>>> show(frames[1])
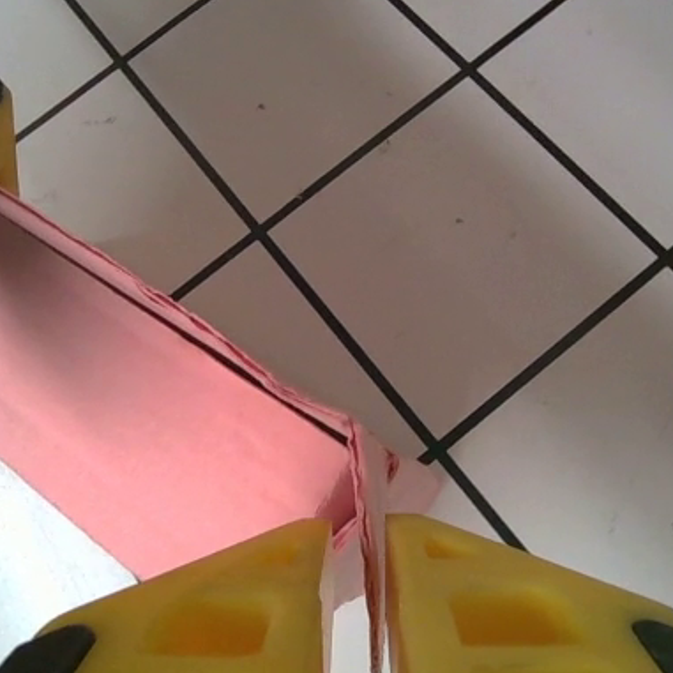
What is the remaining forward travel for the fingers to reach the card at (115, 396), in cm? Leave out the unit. 4.2
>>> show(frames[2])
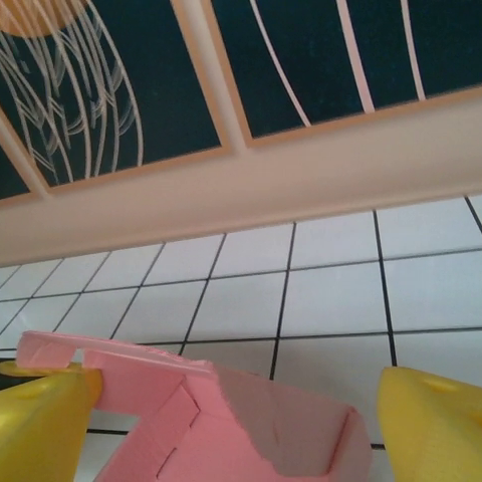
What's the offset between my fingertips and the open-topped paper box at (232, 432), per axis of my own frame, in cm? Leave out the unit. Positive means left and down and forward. [-0.6, +18.6, +13.5]
